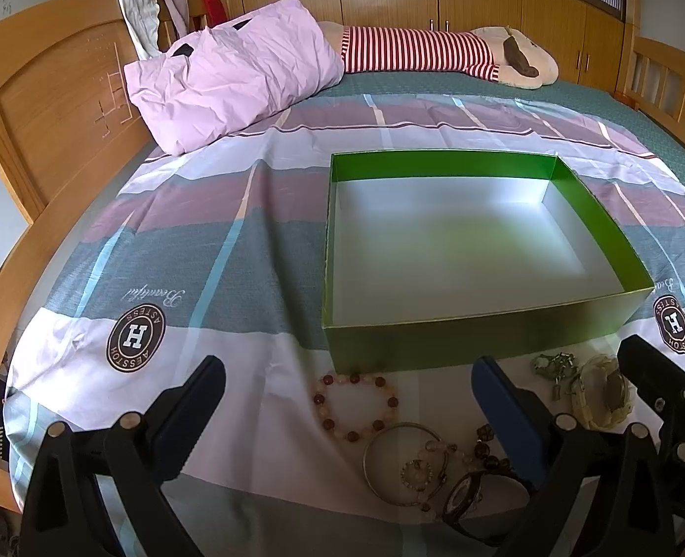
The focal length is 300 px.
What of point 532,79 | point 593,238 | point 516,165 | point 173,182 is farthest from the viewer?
point 532,79

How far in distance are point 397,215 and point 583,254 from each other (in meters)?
0.22

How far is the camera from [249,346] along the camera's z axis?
0.24 metres

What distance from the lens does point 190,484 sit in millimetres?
163

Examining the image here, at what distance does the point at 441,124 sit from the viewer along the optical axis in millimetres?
489

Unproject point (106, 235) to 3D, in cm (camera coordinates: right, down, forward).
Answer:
(-36.9, -6.4, 36.5)

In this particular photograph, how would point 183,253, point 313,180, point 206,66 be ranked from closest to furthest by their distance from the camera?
point 183,253 → point 313,180 → point 206,66

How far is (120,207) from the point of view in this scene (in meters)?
0.41

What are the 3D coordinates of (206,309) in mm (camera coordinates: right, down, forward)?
(-130, 30, 269)

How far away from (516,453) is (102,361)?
0.34 m

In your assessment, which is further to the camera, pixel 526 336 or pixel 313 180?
pixel 313 180

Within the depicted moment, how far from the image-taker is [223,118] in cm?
51.0

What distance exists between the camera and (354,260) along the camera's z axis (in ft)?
0.95

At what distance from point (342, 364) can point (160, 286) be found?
0.745 ft

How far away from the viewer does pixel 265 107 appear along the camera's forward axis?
55.1 centimetres

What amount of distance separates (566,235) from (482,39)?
0.90m

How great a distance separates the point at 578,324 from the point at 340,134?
1.499 feet

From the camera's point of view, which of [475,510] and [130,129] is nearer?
[475,510]

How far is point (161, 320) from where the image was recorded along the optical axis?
264 mm

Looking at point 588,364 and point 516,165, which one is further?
point 516,165

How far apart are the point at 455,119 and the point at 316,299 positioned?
47.2cm

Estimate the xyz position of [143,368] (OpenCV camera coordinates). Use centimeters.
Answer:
(-18.5, 8.4, 23.0)

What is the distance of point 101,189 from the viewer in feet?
1.43
